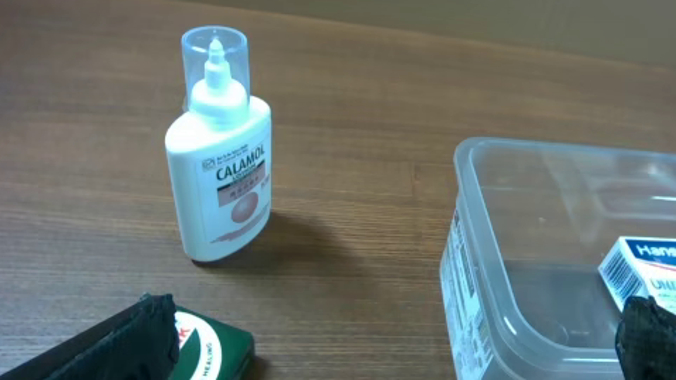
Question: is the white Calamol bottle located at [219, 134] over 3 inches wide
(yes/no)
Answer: No

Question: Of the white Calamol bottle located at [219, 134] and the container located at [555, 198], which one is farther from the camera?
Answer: The container

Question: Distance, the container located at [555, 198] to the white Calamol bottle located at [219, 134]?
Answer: Approximately 19.6 centimetres

